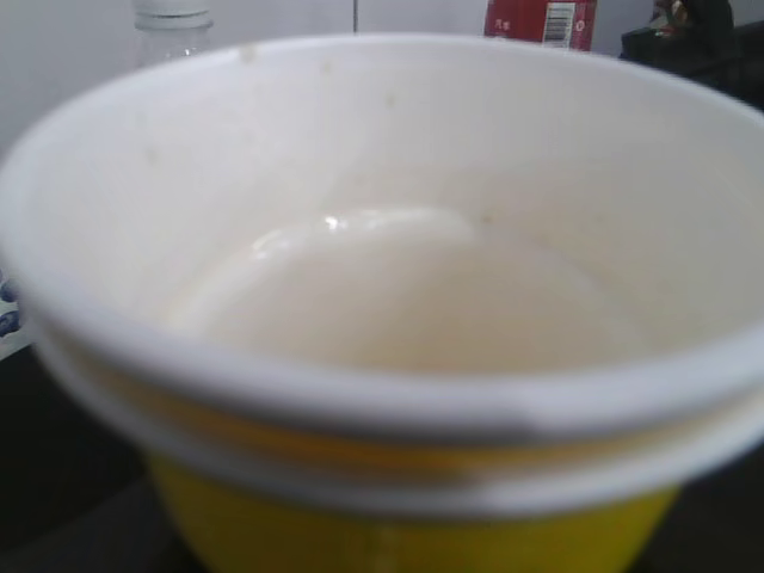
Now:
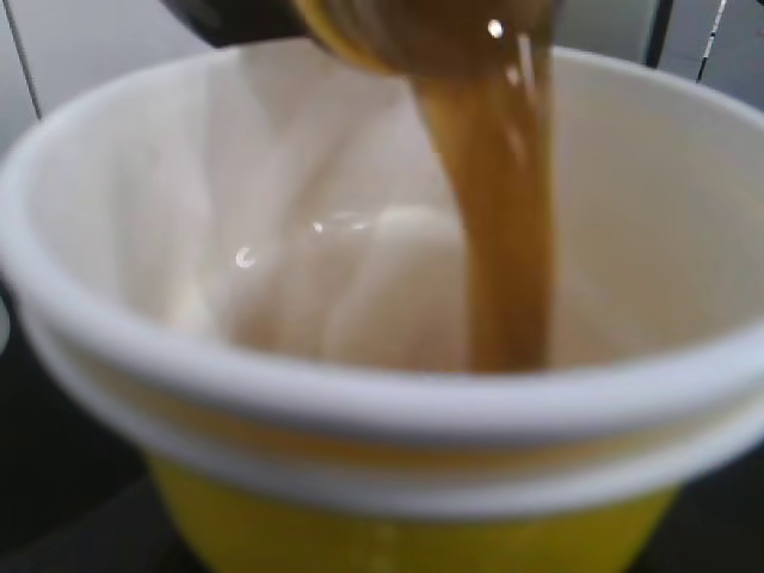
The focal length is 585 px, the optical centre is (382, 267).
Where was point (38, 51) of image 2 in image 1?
[366, 19]
